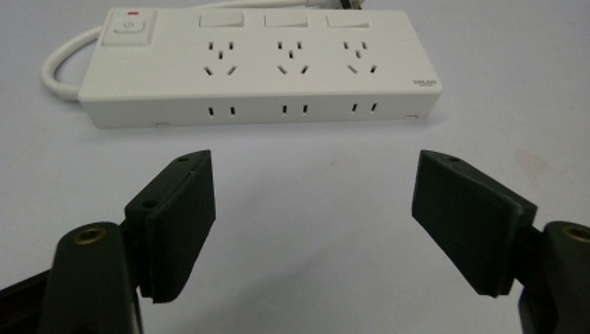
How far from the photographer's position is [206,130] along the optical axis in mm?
187

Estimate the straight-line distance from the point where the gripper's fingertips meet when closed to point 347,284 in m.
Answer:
0.066

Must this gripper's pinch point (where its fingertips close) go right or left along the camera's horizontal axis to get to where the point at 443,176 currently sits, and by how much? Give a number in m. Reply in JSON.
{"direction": "right", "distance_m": 0.034}

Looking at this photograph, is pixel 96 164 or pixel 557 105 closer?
pixel 96 164

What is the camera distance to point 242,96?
173 mm

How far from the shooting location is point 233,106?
178mm

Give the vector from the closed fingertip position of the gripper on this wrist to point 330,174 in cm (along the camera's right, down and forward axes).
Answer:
(1.1, 0.2, 6.5)

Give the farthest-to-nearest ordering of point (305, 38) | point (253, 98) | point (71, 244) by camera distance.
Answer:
1. point (305, 38)
2. point (253, 98)
3. point (71, 244)

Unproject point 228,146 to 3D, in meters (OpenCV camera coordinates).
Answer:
(-0.040, -0.012, 0.182)

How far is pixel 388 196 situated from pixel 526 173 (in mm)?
93

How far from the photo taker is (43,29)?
223 mm

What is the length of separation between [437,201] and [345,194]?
7.9 centimetres

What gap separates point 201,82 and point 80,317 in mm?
147

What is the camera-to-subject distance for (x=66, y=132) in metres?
0.178

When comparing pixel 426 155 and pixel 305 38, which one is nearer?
pixel 426 155

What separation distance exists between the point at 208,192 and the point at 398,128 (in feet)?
0.470

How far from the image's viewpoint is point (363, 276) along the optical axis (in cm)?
14.8

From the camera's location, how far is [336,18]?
8.40 inches

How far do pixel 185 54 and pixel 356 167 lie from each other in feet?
0.411

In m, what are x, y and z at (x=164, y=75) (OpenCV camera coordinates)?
(-0.076, -0.053, 0.175)

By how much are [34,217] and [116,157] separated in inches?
1.86

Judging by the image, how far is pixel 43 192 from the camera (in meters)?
0.158

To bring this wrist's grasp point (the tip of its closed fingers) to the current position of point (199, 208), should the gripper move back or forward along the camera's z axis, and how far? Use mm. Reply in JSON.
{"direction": "back", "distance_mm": 22}

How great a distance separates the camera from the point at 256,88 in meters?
0.175

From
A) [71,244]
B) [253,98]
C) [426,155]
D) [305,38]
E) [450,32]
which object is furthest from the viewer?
[450,32]

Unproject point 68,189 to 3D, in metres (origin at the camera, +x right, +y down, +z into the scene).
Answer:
(-0.121, 0.012, 0.160)

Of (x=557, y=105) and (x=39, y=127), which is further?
(x=557, y=105)
